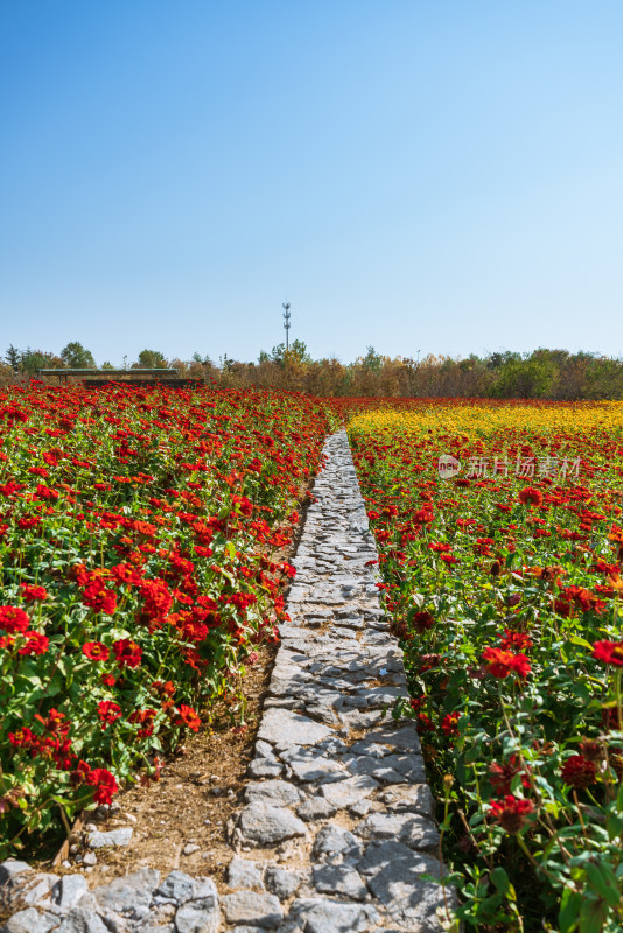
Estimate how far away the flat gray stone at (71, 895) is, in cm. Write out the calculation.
Edges: (66, 875), (66, 911)
Actual size: about 12.6 cm
Apparent size = 911 - 875 = 36 px
Focal length: about 560 px
Depth = focal length * actual size / apparent size = 560 * 12.6 / 36 = 196.0 cm
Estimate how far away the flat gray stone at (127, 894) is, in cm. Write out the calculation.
Edges: (94, 891), (155, 891)
Actual size: about 21.2 cm
Apparent size = 155 - 94 = 61 px
Depth = focal length * actual size / apparent size = 560 * 21.2 / 61 = 194.6 cm
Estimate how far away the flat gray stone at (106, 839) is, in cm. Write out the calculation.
Edges: (85, 840), (132, 835)
Actual size: about 18.7 cm
Apparent size = sqrt((132 - 85)^2 + (840 - 835)^2) = 47 px
Depth = focal length * actual size / apparent size = 560 * 18.7 / 47 = 222.8 cm
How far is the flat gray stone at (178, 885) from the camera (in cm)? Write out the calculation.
Edges: (162, 881), (191, 897)
Actual size: about 11.8 cm
Apparent size = sqrt((191 - 162)^2 + (897 - 881)^2) = 33 px
Depth = focal length * actual size / apparent size = 560 * 11.8 / 33 = 200.2 cm
